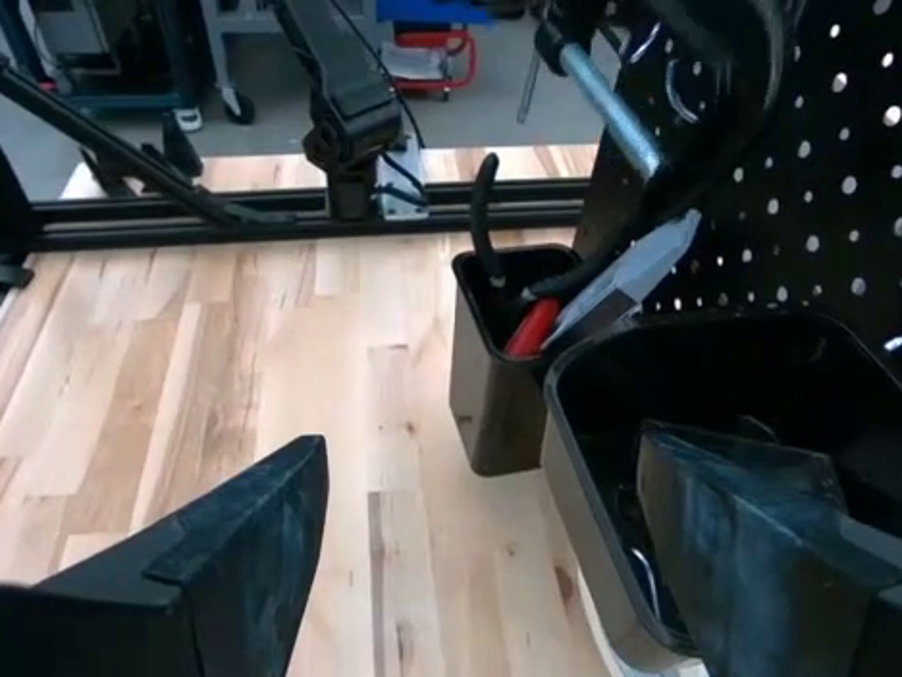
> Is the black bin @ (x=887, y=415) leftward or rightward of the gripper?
Hmm, right.
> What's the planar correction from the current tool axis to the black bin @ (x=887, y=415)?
Shift 13.8 cm right and 3.4 cm down.
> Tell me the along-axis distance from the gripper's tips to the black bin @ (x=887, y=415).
Approx. 8.3 cm.
